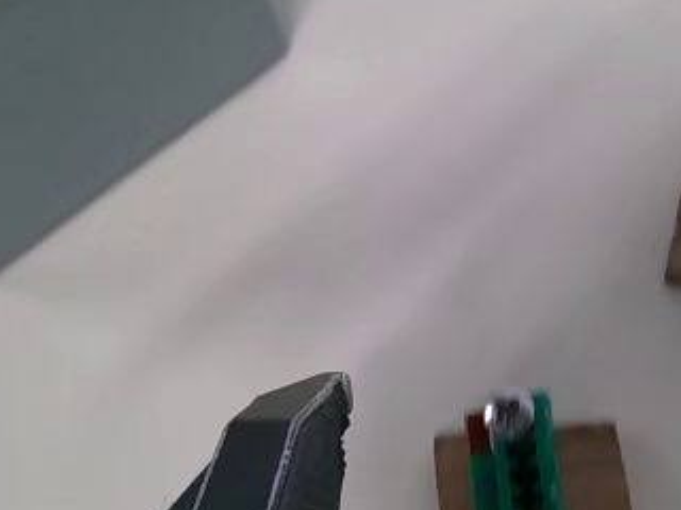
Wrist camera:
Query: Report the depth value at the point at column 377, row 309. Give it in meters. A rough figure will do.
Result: About 0.14 meters
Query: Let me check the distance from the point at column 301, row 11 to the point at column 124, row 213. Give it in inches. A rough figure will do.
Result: About 2 inches
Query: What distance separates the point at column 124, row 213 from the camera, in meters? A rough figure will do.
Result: About 0.16 meters
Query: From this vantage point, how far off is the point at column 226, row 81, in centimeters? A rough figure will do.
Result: About 16 centimeters
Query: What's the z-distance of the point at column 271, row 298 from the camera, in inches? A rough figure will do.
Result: About 6 inches
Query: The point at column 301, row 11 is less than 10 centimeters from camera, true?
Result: No
